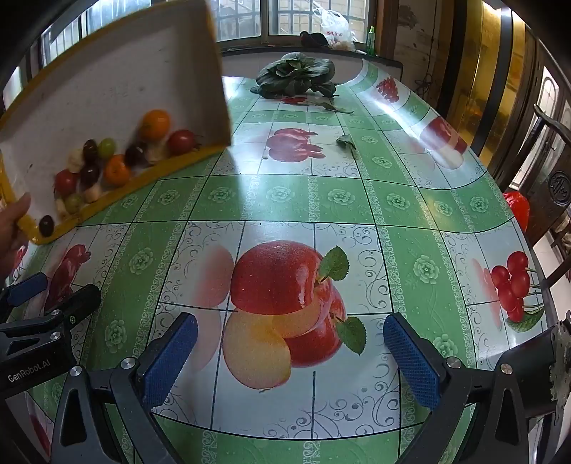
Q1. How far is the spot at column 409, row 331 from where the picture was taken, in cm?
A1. 8.5

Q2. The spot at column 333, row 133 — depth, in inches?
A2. 9.8

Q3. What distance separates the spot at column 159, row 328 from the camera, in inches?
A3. 4.3

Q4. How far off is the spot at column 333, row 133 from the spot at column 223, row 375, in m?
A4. 0.282

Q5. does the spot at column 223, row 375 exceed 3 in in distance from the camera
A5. yes

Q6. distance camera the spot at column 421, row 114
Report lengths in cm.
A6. 23.3

